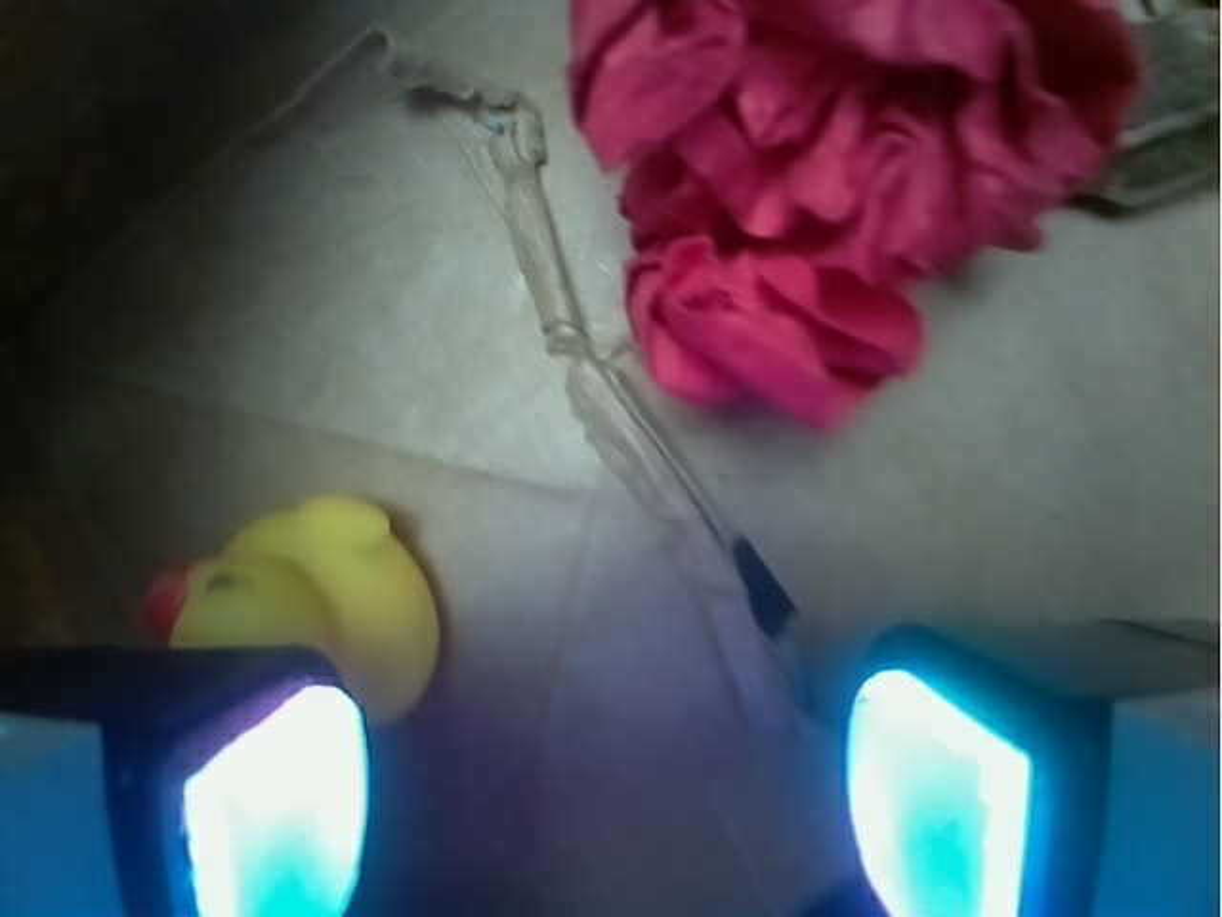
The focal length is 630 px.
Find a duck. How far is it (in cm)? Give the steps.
Location: (319, 577)
Edges: (217, 556), (439, 638)
Span in the image = sqrt((439 - 217)^2 + (638 - 556)^2) = 237 px
Real span: about 3.1 cm
Distance = focal length * real span / span in the image = 630 * 3.1 / 237 = 8.2 cm
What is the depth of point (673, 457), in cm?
8.9
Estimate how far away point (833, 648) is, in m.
0.09
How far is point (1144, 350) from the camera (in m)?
0.08
